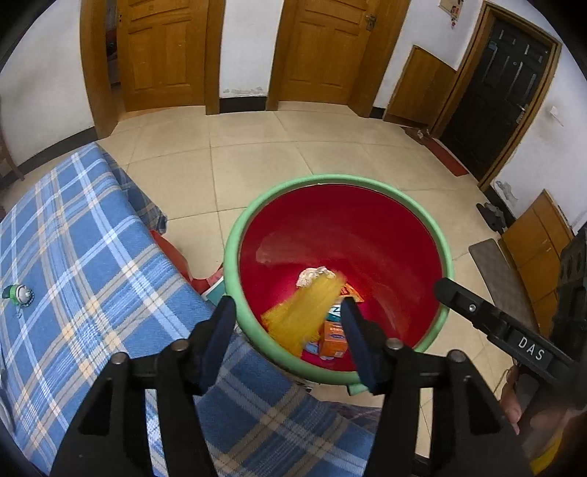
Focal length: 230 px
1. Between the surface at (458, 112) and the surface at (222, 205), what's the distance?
about 259 cm
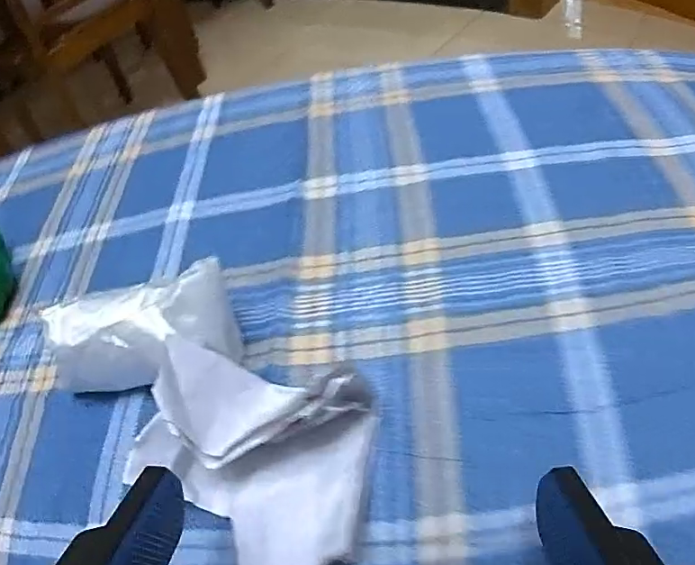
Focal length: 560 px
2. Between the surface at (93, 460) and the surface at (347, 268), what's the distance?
about 11 cm
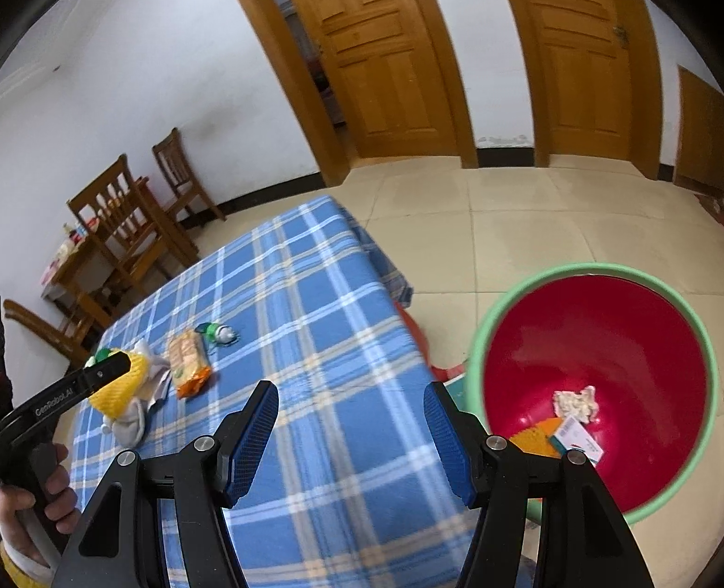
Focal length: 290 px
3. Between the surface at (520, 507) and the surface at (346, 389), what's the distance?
about 16 cm
